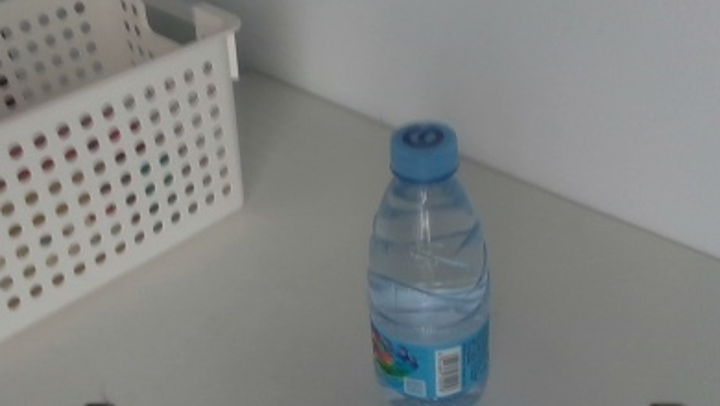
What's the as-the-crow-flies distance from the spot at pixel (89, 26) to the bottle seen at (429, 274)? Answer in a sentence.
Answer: Measured point to point, the spot at pixel (89, 26) and the bottle seen at (429, 274) are 40.4 centimetres apart.
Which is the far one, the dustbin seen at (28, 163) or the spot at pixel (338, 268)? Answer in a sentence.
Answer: Of the dustbin seen at (28, 163) and the spot at pixel (338, 268), the one farther from the camera is the spot at pixel (338, 268).
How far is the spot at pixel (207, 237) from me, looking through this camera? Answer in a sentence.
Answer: The camera is separated from the spot at pixel (207, 237) by 62.7 centimetres.
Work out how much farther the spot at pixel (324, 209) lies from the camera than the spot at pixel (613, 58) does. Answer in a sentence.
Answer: Taking the spot at pixel (613, 58) as the reference, the spot at pixel (324, 209) is farther away by 10.0 centimetres.
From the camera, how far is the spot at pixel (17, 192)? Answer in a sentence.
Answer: The depth at the spot at pixel (17, 192) is 48.9 centimetres.
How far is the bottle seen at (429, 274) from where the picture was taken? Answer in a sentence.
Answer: Measured from the camera, the bottle seen at (429, 274) is 40.6 centimetres away.
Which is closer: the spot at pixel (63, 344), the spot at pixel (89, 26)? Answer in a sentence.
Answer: Between the spot at pixel (63, 344) and the spot at pixel (89, 26), the one that comes first in depth is the spot at pixel (63, 344).
